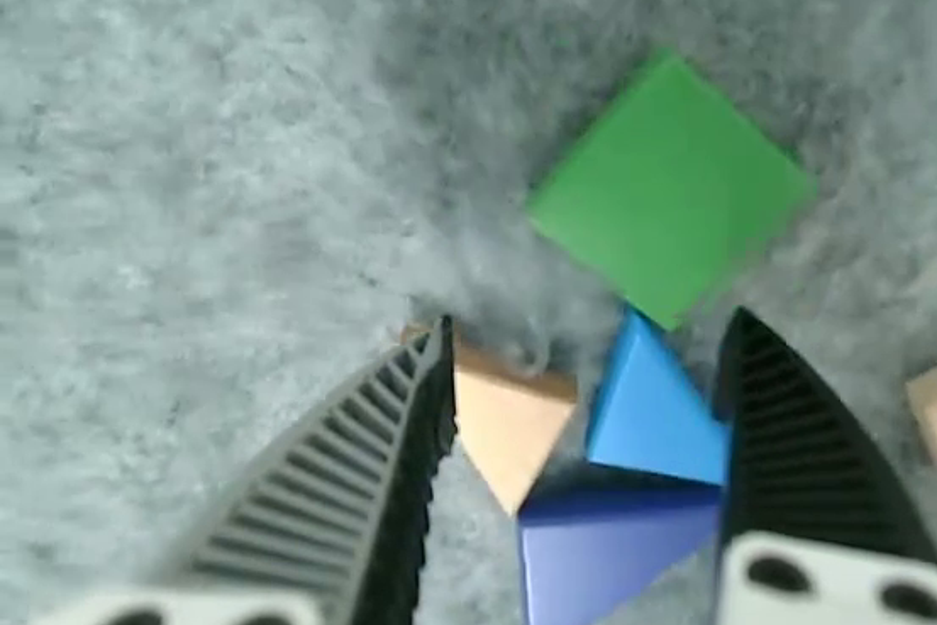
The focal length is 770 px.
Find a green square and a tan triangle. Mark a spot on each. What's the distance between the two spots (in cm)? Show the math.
Green square: pixel (671, 190), depth ~ 13.7 cm
Tan triangle: pixel (514, 415), depth ~ 15.0 cm
Gap across the image ~ 5.1 cm
Depth gap = 15.0 - 13.7 = 1.3 cm
Straight-line distance = sqrt(gap across the image**2 + depth gap**2) = sqrt(5.1**2 + 1.3**2) = 5.3 cm
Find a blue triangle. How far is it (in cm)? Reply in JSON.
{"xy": [653, 424], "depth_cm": 15.1}
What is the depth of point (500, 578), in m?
0.18
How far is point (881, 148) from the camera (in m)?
0.14
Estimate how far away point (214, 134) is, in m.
0.14
